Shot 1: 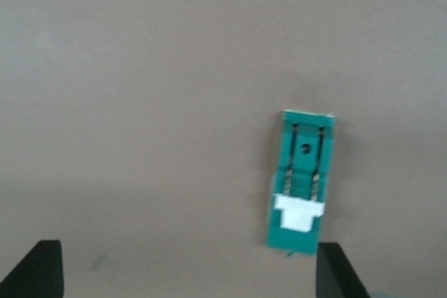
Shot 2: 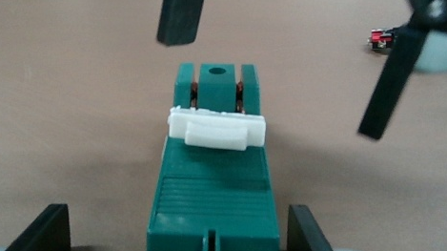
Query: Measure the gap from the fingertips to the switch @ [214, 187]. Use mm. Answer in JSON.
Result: {"result_mm": 40}
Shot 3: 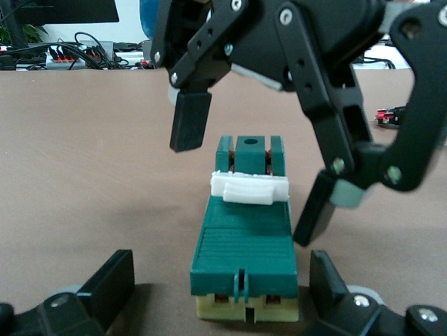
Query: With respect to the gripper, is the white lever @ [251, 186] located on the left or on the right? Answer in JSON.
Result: {"result": "right"}
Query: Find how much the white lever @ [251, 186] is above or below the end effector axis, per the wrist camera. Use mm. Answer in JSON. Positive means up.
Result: {"up_mm": 49}
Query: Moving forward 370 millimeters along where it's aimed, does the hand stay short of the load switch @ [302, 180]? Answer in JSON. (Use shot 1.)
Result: {"result": false}
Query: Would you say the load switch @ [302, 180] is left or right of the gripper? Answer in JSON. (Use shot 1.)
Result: {"result": "right"}
